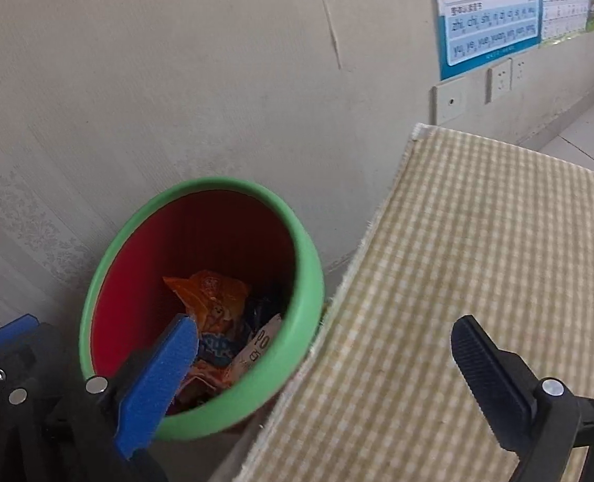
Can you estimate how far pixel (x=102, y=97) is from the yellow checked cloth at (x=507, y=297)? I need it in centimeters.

about 43.3 cm

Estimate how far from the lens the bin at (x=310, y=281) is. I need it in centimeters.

about 22.6 cm

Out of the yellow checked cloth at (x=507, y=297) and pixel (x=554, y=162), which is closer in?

the yellow checked cloth at (x=507, y=297)

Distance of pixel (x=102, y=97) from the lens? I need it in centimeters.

about 28.8 cm

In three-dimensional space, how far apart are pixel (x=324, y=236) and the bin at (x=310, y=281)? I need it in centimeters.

about 39.2 cm

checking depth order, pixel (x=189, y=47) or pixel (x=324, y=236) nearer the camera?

pixel (x=189, y=47)

